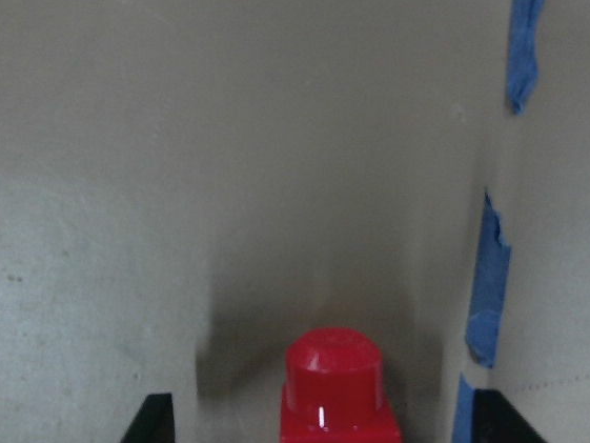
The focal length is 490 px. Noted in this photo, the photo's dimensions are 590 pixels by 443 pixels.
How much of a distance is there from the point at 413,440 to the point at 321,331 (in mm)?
51

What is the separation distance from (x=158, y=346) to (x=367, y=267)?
2.74 inches

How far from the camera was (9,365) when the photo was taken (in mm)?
152

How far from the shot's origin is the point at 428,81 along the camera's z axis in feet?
0.463

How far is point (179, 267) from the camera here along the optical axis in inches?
5.84

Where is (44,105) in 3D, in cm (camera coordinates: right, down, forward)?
(-7.3, -3.4, 14.1)

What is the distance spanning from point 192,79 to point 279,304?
0.071 m

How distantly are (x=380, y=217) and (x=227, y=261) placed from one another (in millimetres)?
48

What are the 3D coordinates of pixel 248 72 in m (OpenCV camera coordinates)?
(-0.013, -0.043, 0.140)

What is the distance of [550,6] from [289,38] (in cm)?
7.4

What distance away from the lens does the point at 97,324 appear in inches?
5.93

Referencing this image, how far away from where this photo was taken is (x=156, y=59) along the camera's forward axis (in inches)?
5.48

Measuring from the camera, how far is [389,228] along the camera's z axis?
147 mm

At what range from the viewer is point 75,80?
140mm

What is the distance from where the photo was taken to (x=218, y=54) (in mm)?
139

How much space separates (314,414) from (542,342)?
7.7 cm

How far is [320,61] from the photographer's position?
0.140m

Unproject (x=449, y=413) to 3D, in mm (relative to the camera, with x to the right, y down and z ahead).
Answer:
(49, 61, 156)
